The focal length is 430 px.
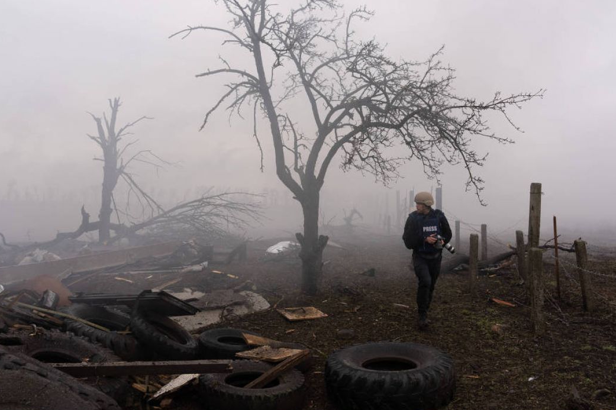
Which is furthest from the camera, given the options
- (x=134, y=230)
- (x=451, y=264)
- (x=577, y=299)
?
(x=134, y=230)

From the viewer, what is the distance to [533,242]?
701cm

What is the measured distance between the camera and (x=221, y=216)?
1710 centimetres

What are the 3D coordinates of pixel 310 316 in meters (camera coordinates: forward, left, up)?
(7.64, -0.04, -1.96)

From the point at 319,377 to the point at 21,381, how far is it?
10.2ft

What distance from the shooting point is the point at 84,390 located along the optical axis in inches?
145

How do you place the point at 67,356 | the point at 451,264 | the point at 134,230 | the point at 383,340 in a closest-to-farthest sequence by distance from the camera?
the point at 67,356, the point at 383,340, the point at 451,264, the point at 134,230

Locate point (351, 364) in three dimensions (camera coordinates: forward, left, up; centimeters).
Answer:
(480, -49, -176)

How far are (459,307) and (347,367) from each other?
13.2 feet

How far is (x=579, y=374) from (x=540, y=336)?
1.33 m

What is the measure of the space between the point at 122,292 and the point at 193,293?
237cm

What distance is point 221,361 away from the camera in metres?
4.65

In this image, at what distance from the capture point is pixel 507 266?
10.8 metres

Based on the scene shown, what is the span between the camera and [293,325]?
7.37 metres

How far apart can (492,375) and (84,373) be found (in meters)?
4.30

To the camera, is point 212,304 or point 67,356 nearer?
point 67,356

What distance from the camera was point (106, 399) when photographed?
150 inches

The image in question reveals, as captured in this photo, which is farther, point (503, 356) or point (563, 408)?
point (503, 356)

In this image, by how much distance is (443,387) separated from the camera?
13.8ft

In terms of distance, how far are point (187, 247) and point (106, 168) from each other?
908cm

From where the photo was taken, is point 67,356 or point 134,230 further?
point 134,230

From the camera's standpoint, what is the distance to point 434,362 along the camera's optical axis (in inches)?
178

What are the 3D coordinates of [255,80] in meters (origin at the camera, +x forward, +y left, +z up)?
(10.73, 1.31, 3.13)
